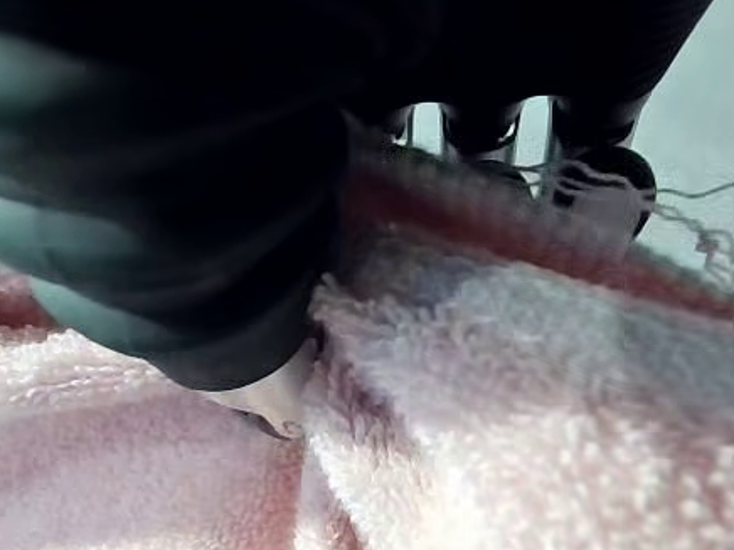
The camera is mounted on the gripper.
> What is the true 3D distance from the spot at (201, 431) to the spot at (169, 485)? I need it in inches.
About 0.4 inches apart.
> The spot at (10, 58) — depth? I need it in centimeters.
Looks like 3.7 centimeters.
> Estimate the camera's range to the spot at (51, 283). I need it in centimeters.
That's 7.3 centimeters.
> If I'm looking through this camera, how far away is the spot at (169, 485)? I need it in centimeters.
Around 9.1 centimeters.
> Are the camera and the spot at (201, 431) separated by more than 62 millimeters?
yes
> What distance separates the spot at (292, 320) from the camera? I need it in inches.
That's 2.6 inches.
